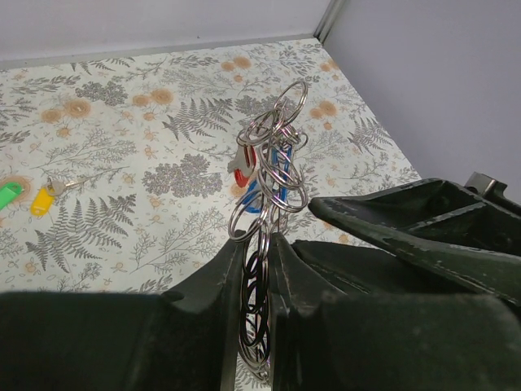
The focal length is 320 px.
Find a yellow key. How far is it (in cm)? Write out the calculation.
Location: (42, 203)
Opposite edges: (35, 215), (47, 193)
Size in the image = √((47 - 35)² + (215 - 193)²) = 25 px
Physical size ≈ 3.5 cm
Distance from the camera = focal length · physical size / size in the image = 320 · 3.5 / 25 = 44.8 cm
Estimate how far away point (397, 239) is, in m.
0.11
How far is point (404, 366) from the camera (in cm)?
2.9
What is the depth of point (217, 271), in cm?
9.4
